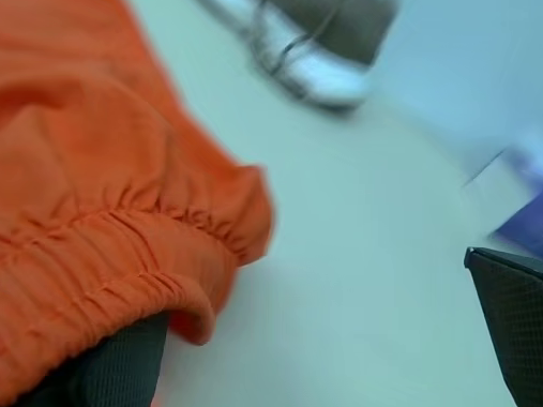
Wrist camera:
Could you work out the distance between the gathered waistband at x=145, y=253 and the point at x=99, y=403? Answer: 27 mm
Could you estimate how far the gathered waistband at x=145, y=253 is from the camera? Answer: 79 mm
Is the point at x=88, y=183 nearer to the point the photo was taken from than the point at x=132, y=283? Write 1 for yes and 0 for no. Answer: 0
